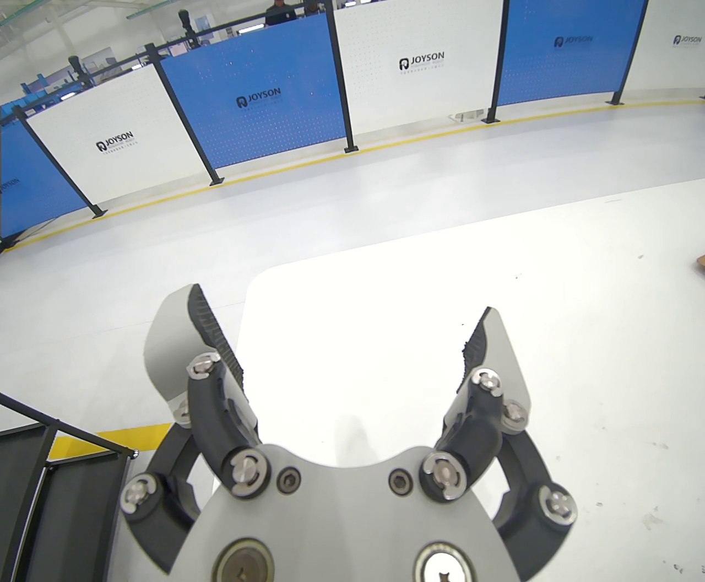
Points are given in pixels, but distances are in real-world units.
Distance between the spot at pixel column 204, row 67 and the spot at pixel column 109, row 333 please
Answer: 1.98 metres
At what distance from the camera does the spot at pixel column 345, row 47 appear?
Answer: 1.88 metres
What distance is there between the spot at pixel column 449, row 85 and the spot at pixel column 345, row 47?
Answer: 0.93 metres
